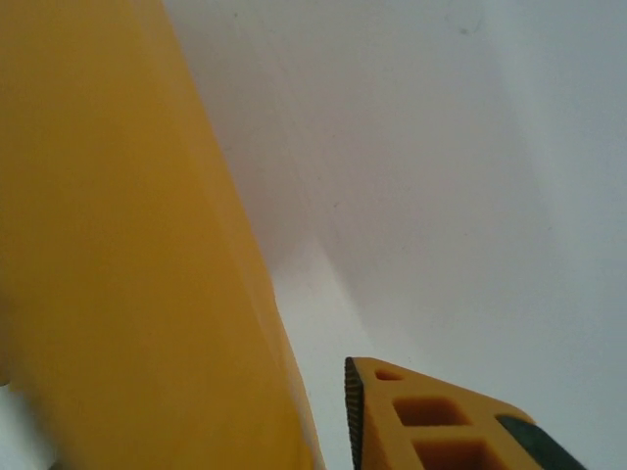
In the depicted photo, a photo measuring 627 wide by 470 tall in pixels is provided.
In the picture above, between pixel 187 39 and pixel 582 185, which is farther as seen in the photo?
pixel 582 185

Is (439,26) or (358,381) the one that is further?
(439,26)

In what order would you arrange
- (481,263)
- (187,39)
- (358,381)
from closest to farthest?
(358,381) < (187,39) < (481,263)

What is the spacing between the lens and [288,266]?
195mm

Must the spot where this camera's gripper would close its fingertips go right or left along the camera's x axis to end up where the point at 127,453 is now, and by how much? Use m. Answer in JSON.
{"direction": "left", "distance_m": 0.029}

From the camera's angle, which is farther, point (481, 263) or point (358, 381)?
point (481, 263)

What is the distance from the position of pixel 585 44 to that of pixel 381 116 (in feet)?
0.385

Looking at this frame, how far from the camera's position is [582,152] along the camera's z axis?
0.678ft

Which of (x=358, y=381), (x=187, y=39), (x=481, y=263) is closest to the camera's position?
(x=358, y=381)

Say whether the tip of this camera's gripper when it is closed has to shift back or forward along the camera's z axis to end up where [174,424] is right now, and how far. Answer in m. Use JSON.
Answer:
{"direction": "back", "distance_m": 0.025}

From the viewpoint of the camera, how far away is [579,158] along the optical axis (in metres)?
0.207

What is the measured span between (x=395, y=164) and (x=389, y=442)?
156mm

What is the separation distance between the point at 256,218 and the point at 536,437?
15.2 cm

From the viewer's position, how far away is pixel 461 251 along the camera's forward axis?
204 millimetres

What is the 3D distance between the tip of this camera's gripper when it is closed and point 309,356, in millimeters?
111

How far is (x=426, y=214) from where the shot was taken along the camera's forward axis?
0.200m

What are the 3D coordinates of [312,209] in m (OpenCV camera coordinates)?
(-0.002, -0.013, 0.193)

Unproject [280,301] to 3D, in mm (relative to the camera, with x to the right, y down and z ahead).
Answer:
(-18, 34, 196)

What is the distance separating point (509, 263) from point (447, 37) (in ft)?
0.405

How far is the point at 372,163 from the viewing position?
19.4 cm

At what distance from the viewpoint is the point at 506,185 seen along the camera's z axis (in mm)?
204

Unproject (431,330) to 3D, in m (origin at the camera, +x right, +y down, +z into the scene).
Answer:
(0.063, 0.052, 0.207)

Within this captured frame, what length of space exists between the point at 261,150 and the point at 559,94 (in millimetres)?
161

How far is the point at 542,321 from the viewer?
0.214 metres

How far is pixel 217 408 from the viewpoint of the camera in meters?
0.072

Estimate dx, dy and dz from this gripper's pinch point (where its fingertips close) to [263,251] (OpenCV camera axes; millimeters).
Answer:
(-27, -27, 98)

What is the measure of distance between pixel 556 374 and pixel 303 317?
15.2cm
